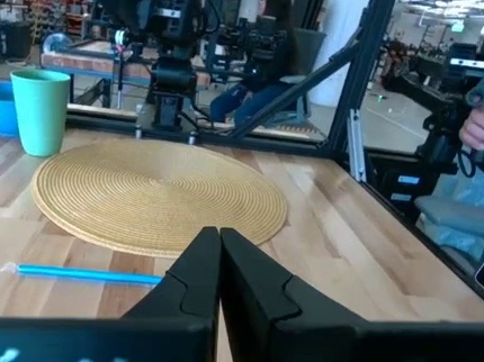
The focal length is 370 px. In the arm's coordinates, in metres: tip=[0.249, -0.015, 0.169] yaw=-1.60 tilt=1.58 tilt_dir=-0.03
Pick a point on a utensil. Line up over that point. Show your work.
Utensil: pixel (87, 273)
Spot straight below the gripper: below the picture
Gap right in the picture: about -0.089 m
Gap up in the picture: about 0.202 m
Picture right, in the arm's axes = (cos(yaw), sin(yaw)) = (cos(-1.60), sin(-1.60)) = (-0.029, -1.000)
Picture up, in the arm's axes = (-sin(yaw), cos(yaw)) = (1.000, -0.029)
Move = gap right * picture right + gap up * picture up = -0.089 * (-0.029, -1.000) + 0.202 * (1.000, -0.029) = (0.205, 0.083) m
New position = tip + move = (0.249, -0.015) + (0.205, 0.083) = (0.454, 0.068) m
Length of the move = sqrt(0.205^2 + 0.083^2) = 0.221 m
Lined up to begin with (within 0.02 m)? 0.221 >= 0.02, so no
